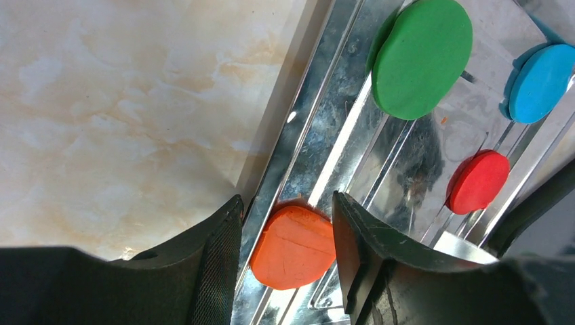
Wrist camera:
(1) Distance the end effector must still advance to draw even with the metal tray located at (356, 152) in cm? Return JSON.
Solution: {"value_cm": 3}
(2) How far sideways must you move the gripper to be aligned with the metal tray located at (356, 152) in cm? Return JSON. Use signs: + is right.
Solution: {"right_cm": 4}
